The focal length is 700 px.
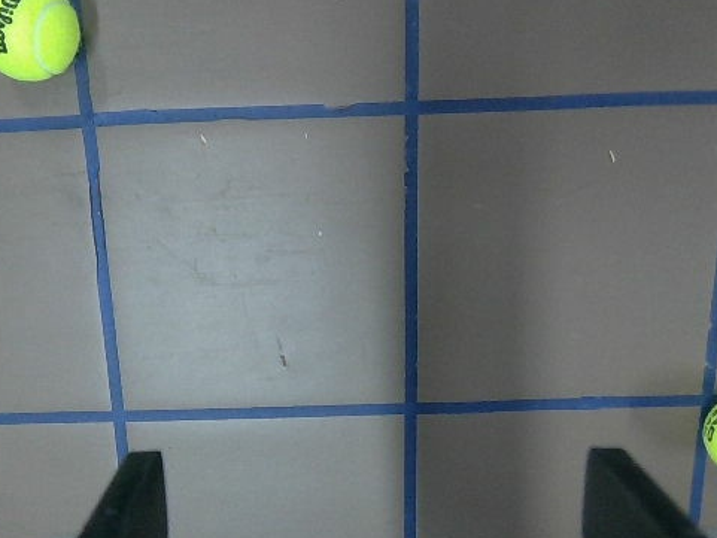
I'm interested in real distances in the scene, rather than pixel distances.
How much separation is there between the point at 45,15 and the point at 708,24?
1.492ft

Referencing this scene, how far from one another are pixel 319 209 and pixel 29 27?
229 millimetres

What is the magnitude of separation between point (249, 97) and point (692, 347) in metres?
0.396

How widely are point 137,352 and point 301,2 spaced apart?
293 mm

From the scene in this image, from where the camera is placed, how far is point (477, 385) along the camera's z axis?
56.4 cm

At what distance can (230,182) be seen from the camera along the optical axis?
521mm

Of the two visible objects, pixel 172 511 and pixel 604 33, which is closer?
pixel 604 33

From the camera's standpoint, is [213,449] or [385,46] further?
[213,449]

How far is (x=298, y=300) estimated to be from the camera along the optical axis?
21.38 inches

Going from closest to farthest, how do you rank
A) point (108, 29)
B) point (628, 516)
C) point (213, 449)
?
1. point (628, 516)
2. point (108, 29)
3. point (213, 449)

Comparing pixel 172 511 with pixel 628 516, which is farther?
pixel 172 511

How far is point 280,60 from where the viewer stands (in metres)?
0.504

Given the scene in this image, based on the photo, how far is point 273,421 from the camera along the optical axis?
56.4 centimetres

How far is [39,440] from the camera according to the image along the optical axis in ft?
1.834

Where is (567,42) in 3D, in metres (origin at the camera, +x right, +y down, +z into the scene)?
(0.148, -0.162, 0.511)

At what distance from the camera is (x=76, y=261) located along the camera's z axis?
0.529 metres

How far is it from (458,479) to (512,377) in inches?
3.86

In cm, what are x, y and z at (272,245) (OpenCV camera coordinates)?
(-6.6, -1.8, 53.3)

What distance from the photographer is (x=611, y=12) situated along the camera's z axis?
0.508 m

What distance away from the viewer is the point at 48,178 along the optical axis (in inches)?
20.25

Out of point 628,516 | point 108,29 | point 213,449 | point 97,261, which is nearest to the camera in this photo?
point 628,516

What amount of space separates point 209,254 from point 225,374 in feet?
0.326

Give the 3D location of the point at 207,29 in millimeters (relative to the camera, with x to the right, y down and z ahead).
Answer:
(-107, -171, 498)
